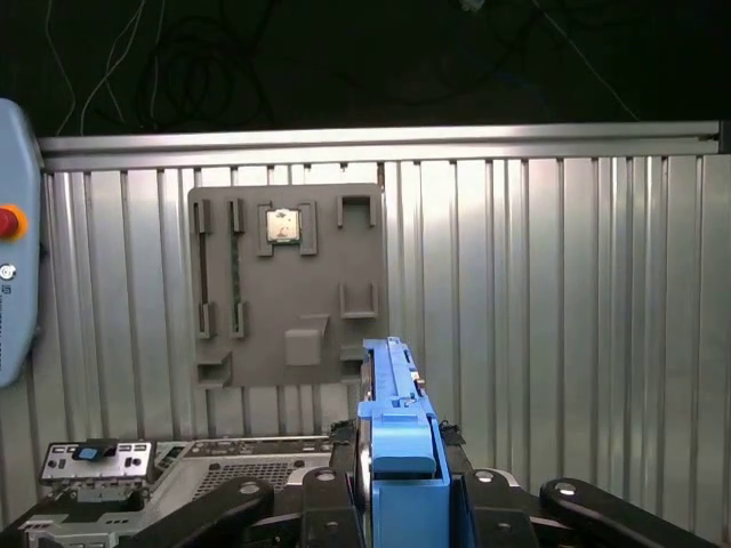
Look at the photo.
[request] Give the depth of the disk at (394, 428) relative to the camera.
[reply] I'd say 12.2 cm.
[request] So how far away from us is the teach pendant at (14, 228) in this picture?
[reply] Approximately 44.2 cm.
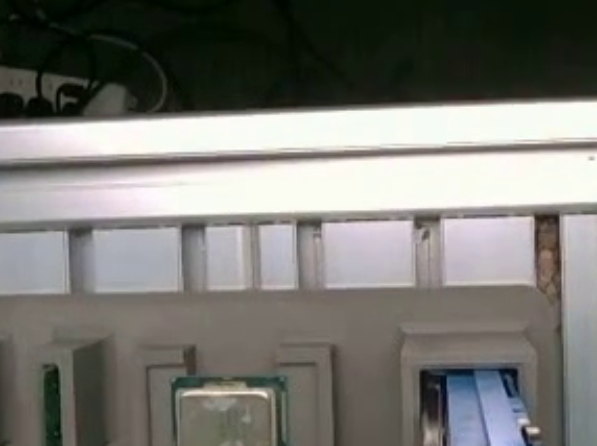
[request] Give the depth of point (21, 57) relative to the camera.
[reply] I'd say 119.3 cm.
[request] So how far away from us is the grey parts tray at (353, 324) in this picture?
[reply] Approximately 27.0 cm.
